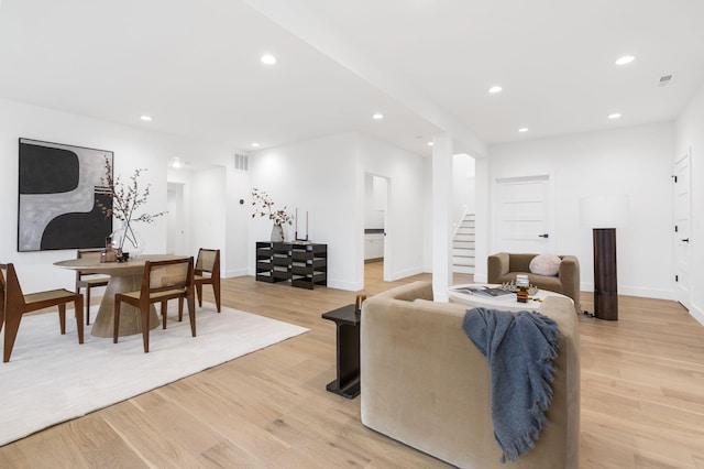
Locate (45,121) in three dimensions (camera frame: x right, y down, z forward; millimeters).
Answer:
(-4062, -1495, 4371)

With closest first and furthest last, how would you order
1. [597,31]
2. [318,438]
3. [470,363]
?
[470,363]
[318,438]
[597,31]

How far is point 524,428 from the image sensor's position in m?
1.16

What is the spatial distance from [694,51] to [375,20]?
2999mm

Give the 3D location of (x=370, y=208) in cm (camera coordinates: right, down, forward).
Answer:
(56, -79, 1012)

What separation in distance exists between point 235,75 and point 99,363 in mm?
2834

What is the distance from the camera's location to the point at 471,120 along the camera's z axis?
5.04 metres

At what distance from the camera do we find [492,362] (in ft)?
3.97

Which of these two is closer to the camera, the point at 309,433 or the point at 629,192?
the point at 309,433

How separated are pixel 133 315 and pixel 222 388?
1.67m

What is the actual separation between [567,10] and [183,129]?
5.19m

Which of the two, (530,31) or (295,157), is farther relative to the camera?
(295,157)

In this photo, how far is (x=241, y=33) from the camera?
2594mm

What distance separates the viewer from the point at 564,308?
1371 millimetres

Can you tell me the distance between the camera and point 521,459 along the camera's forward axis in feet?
4.02

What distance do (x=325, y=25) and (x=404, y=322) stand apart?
8.28 ft

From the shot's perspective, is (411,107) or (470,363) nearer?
(470,363)

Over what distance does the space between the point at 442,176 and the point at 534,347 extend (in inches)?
153

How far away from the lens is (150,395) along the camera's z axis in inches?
80.7

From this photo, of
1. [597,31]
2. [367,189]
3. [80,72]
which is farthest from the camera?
[367,189]

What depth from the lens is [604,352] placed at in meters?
2.78

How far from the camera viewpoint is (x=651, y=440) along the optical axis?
1638mm

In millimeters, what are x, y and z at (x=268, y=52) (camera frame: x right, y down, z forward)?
(-724, -1588, 2875)
